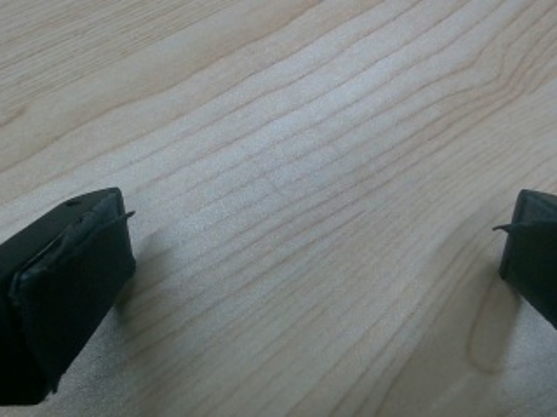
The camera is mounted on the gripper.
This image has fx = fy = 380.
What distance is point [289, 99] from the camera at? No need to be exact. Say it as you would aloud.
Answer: One hundred sixteen millimetres.
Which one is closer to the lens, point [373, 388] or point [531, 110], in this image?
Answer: Point [373, 388].
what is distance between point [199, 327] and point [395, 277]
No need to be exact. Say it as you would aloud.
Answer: Fifty millimetres.
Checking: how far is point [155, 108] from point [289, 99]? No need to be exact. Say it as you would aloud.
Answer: Forty-one millimetres.
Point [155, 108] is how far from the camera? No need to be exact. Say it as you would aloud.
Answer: One hundred fifteen millimetres.
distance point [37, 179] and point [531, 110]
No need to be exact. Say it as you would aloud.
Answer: One hundred forty-eight millimetres.
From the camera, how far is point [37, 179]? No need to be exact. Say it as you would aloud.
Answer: One hundred seven millimetres.
